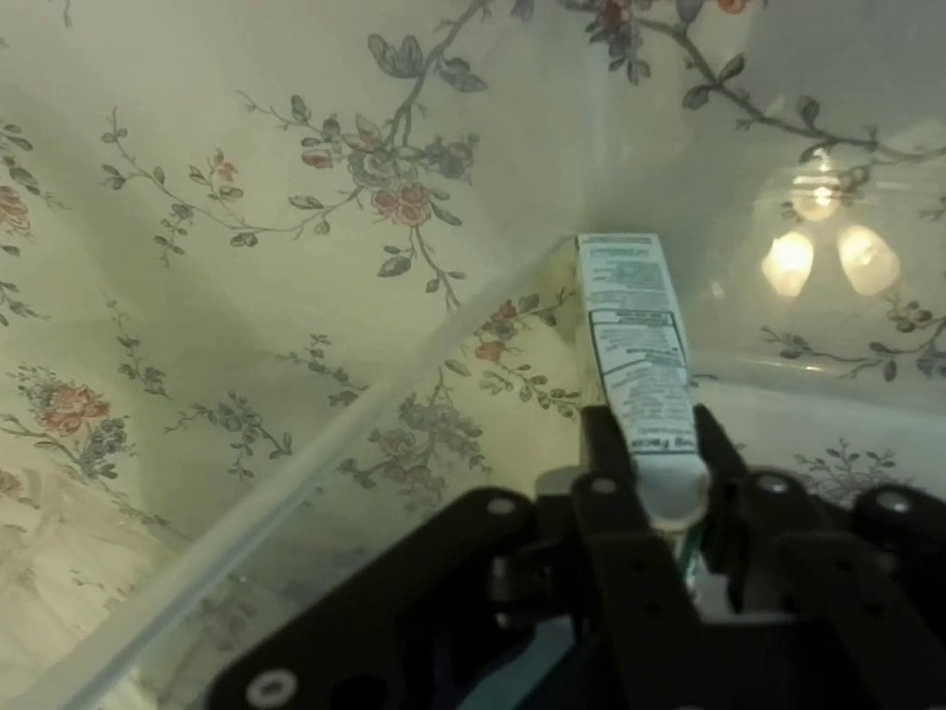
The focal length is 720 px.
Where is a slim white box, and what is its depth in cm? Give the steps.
Location: (641, 366)
Endpoints: (601, 389), (687, 372)
Size in pixels = √((687 − 601)² + (389 − 372)²) = 88 px
True size ≈ 1.9 cm
Distance from the camera = focal length × true size ÷ size in pixels = 720 × 1.9 ÷ 88 = 15.5 cm
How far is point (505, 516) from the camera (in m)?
0.115
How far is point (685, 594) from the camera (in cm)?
9.1
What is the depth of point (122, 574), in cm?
41.6
